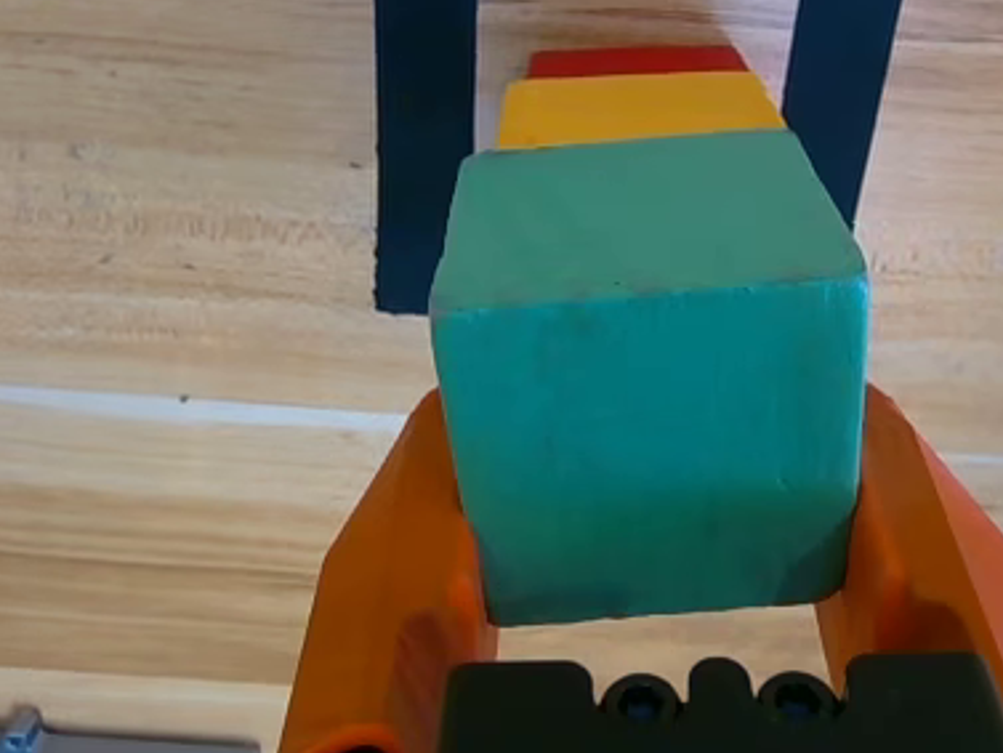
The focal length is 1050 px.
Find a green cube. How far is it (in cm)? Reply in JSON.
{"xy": [653, 381], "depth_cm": 10.0}
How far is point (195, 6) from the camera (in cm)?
20.3
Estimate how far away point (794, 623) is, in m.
0.28
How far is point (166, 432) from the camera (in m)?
0.25
